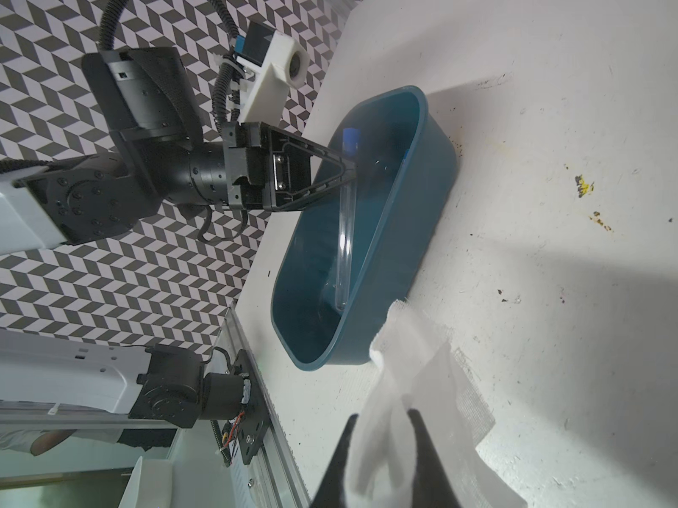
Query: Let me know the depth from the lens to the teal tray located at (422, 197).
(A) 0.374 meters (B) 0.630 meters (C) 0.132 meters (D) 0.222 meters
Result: D
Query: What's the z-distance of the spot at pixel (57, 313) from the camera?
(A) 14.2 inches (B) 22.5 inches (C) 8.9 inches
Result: B
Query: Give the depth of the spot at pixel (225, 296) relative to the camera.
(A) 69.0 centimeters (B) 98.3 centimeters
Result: A
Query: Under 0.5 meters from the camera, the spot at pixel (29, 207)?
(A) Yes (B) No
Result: A
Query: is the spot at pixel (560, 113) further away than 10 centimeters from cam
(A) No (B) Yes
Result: B
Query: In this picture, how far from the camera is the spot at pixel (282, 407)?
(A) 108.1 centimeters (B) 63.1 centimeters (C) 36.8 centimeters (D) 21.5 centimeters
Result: C
